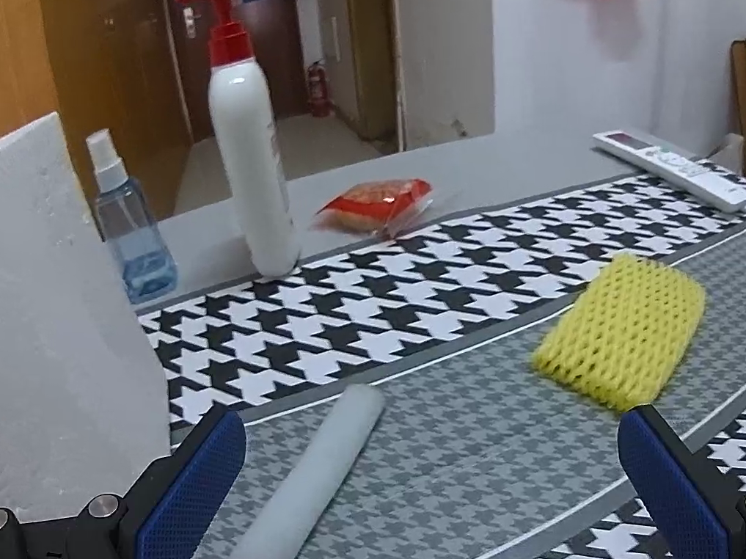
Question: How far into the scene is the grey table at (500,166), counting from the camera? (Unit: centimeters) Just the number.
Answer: 44.0

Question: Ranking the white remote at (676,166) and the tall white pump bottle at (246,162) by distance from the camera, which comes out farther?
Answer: white remote

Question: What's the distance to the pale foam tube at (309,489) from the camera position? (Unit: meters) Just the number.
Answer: 0.163

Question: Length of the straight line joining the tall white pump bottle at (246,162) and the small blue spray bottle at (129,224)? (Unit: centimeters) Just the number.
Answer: 10.7

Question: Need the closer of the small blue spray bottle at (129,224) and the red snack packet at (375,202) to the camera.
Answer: small blue spray bottle

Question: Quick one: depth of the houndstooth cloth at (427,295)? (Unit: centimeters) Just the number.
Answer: 27.9

